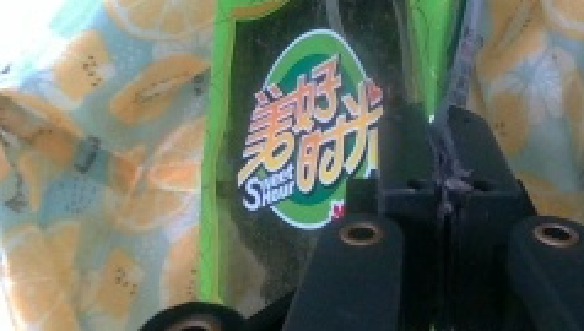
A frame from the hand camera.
Depth-wise, the spot at pixel (131, 270) or the spot at pixel (565, 55): which comes first?
The spot at pixel (565, 55).

Is the spot at pixel (241, 94) in excess of 0.41 m from the lens?
No.

Estimate how far the spot at pixel (565, 55) lies from the spot at pixel (300, 35) in the physical scene. Measure in m. A rough figure will do.
0.08 m.

How far from the spot at pixel (131, 270) is the spot at pixel (23, 327) in m? A rough figure will do.
0.07 m.

How far back from the lens is the spot at pixel (359, 221) in m? A rough figure will do.
0.08 m.

